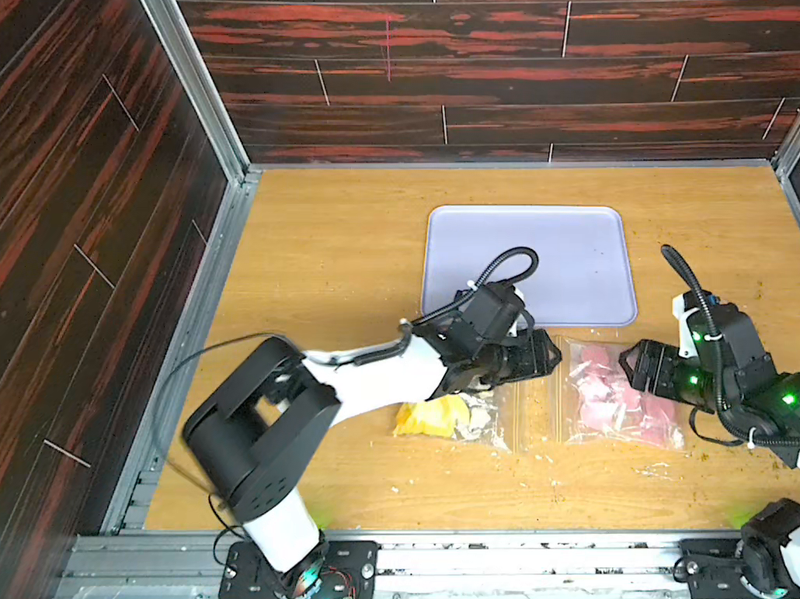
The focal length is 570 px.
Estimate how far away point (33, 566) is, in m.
0.701
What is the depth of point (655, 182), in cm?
119.8
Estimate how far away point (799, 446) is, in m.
0.533
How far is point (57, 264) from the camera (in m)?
0.746
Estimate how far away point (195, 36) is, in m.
1.010
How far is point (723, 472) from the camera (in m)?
0.835
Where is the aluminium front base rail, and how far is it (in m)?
(439, 583), 0.756 m
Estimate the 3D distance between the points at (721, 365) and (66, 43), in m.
0.912
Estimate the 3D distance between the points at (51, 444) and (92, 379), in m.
0.105
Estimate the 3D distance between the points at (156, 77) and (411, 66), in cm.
43.2
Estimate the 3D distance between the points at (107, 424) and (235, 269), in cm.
31.5
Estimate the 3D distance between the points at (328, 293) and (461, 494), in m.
0.418
